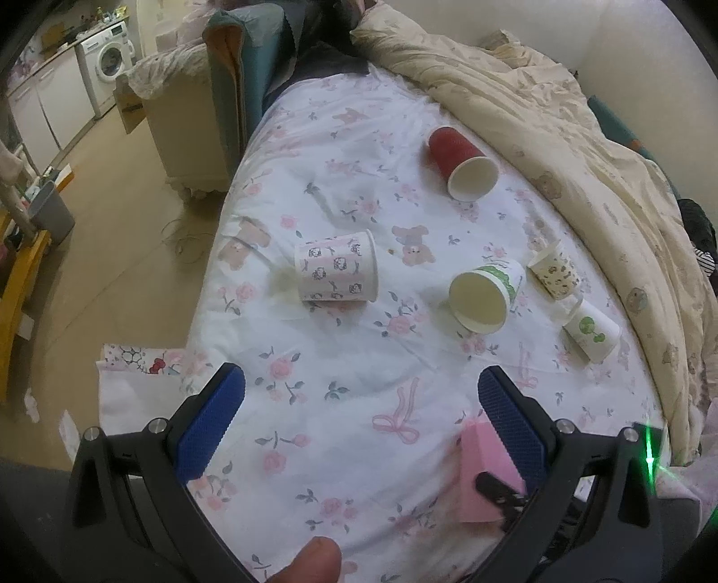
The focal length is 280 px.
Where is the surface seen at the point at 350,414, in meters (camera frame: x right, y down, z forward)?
(-0.009, 0.111, 0.226)

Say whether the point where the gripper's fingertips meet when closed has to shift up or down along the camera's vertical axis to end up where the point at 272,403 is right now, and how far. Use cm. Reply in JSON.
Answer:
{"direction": "down", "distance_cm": 6.4}

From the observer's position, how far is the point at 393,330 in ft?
0.90

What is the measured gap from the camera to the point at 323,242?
0.25m

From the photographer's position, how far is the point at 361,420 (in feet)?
0.74

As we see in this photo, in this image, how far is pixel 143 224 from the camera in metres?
0.81

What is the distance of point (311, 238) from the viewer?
303mm

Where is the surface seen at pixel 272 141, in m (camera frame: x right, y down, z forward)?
(-0.128, -0.213, 0.348)

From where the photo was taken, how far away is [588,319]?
0.28 meters

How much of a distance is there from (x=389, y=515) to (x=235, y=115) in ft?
1.82

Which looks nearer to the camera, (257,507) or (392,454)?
(257,507)

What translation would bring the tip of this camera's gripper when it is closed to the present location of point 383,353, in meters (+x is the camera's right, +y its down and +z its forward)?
(0.023, 0.028, 0.130)

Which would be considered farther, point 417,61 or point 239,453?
point 417,61

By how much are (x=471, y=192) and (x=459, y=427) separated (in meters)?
0.34

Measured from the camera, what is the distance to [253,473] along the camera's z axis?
173mm

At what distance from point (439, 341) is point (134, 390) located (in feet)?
1.99

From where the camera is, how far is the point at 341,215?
0.33 m

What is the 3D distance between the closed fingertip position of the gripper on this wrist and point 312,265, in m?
0.12

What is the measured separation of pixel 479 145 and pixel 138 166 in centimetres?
144.1

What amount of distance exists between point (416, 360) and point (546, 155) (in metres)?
0.49

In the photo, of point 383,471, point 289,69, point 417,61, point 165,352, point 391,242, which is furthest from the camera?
point 417,61

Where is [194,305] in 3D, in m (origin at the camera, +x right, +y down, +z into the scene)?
(-0.508, 0.052, 0.736)

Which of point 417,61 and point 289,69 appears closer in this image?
point 289,69

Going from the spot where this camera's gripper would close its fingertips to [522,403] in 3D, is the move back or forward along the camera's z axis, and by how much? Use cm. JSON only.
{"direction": "back", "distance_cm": 5.4}

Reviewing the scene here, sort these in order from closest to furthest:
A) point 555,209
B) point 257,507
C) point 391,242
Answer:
point 257,507 < point 391,242 < point 555,209

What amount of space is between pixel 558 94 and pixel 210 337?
1.34m

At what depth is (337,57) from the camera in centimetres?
61.2
